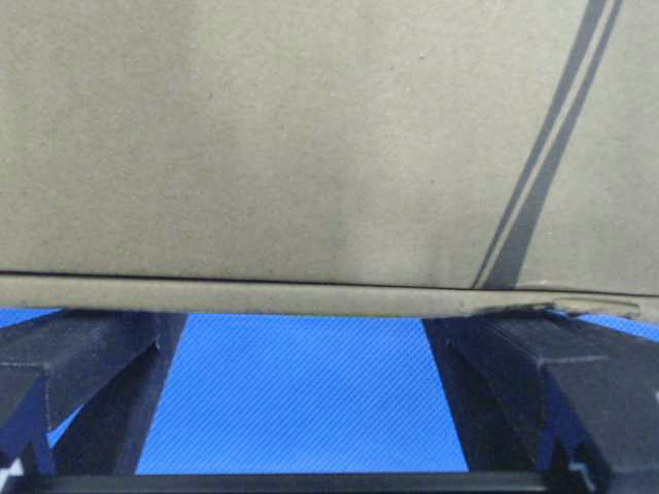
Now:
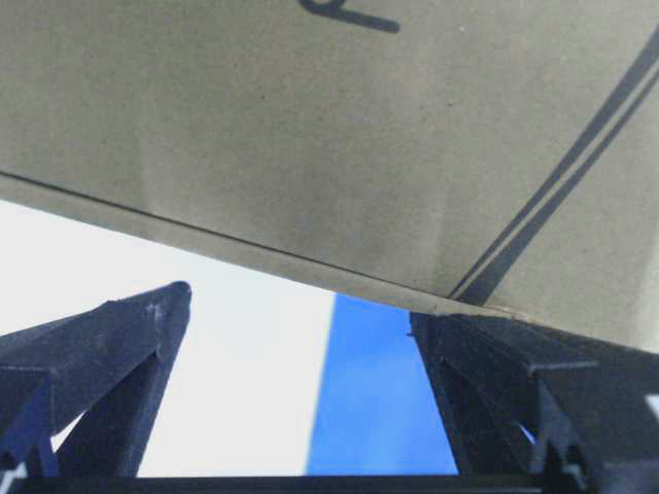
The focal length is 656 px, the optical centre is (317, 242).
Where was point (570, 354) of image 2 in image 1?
on the gripper
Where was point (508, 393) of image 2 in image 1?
on the gripper
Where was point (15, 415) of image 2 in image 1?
on the gripper
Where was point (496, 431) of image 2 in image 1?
on the gripper
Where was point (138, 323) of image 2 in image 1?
on the gripper
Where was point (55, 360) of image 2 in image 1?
on the gripper
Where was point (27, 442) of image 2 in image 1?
on the gripper
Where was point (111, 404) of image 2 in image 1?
on the gripper
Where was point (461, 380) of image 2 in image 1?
on the gripper
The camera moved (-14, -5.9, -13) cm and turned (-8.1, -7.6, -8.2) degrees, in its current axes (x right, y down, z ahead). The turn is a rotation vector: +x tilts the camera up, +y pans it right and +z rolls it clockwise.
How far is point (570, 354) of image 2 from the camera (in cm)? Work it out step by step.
Match in image 1: it moves with the camera, so can't triangulate
Depth by eye ≈ 9.5 cm
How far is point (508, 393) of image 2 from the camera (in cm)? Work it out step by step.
Match in image 1: it moves with the camera, so can't triangulate
Depth by eye ≈ 10.2 cm
